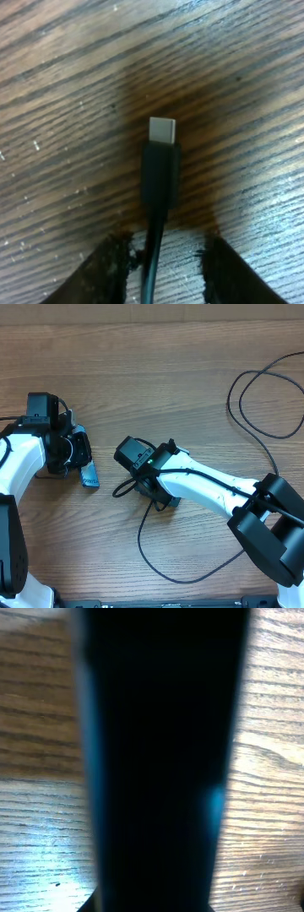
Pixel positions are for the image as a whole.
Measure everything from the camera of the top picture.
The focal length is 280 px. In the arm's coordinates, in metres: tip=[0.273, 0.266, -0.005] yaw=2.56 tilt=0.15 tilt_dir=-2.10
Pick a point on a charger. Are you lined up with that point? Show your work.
Charger: pixel (160, 172)
Spot straight below the gripper: (170, 247)
Error right in the image: about -0.003 m
Error up in the image: about 0.030 m
Image right, in the arm's axes = (cos(yaw), sin(yaw)) = (cos(2.56), sin(2.56)) = (-0.836, 0.549)
Image up, in the arm's axes = (-sin(yaw), cos(yaw)) = (-0.549, -0.836)
Move = error right * image right + error up * image up = -0.003 * (-0.836, 0.549) + 0.030 * (-0.549, -0.836) = (-0.014, -0.027) m
Goal = tip + move = (0.273, 0.266) + (-0.014, -0.027) = (0.259, 0.239) m
Length of the move = sqrt((-0.014)^2 + (-0.027)^2) = 0.030 m
Lined up (within 0.02 m)? 0.030 >= 0.02, so no
